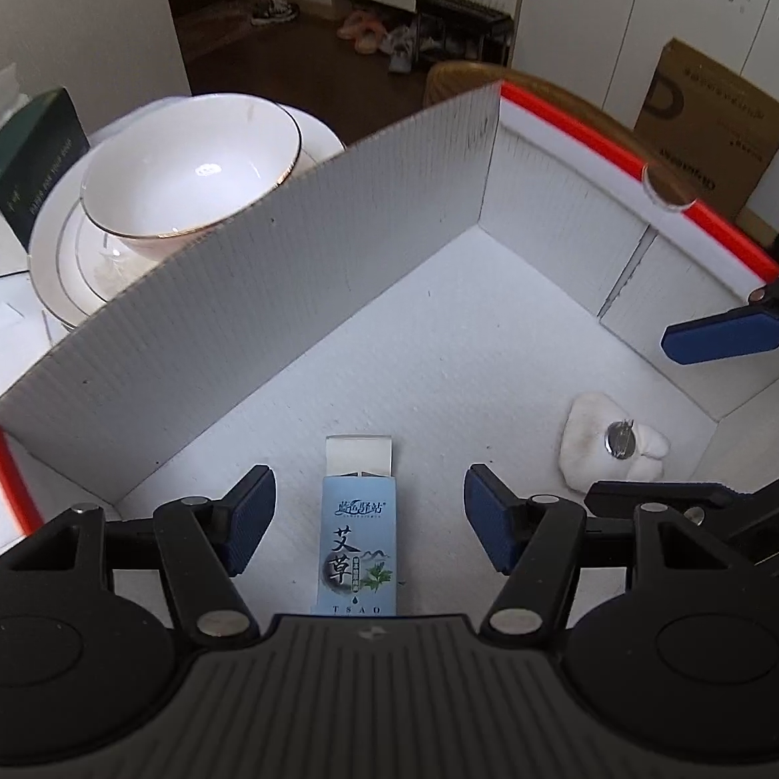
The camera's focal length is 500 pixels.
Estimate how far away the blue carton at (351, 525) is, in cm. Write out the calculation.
Actual size ≈ 3.0 cm
Edges: (321, 524), (397, 527)
Size in pixels = √((397 − 321)² + (527 − 524)²) = 76 px
Distance = focal length × actual size ÷ size in pixels = 500 × 3.0 ÷ 76 = 19.7 cm
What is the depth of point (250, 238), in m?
0.183
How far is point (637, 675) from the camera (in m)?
0.045
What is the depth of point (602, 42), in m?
1.309
